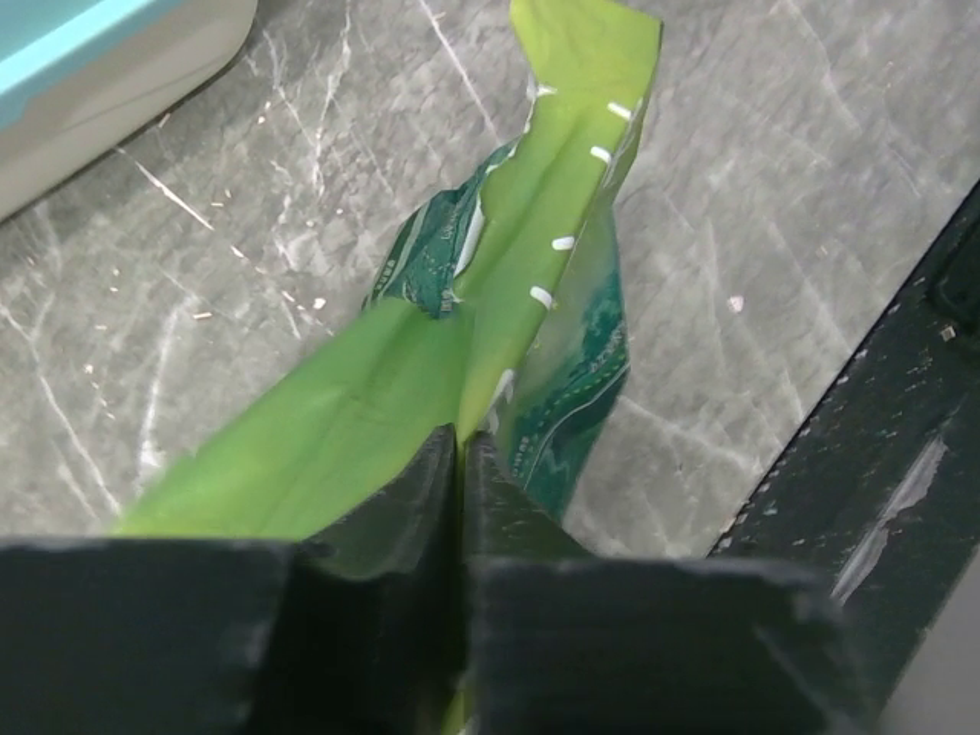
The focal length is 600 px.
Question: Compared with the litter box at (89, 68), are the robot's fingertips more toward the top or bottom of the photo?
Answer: The robot's fingertips are nearer the bottom of the photo than the litter box at (89, 68).

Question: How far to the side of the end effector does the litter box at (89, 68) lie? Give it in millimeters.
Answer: It's 184 mm left.

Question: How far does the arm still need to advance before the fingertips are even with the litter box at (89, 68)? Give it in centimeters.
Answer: Roughly 20.3 cm ahead of the tips.

